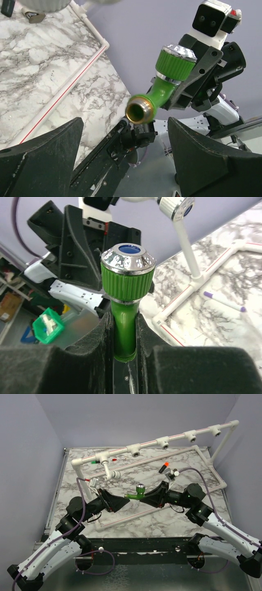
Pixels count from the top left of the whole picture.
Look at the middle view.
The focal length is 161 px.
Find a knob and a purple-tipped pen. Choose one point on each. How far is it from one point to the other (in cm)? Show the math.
Knob: pixel (128, 271), depth ≈ 9.8 cm
Purple-tipped pen: pixel (222, 301), depth ≈ 45.1 cm
Gap in the image plane ≈ 26.1 cm
Depth gap = 45.1 - 9.8 = 35.3 cm
Distance = √(gap in the image plane² + depth gap²) = √(26.1² + 35.3²) = 43.9 cm
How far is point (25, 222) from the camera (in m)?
0.579
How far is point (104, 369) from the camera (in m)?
0.072
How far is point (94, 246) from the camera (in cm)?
25.8
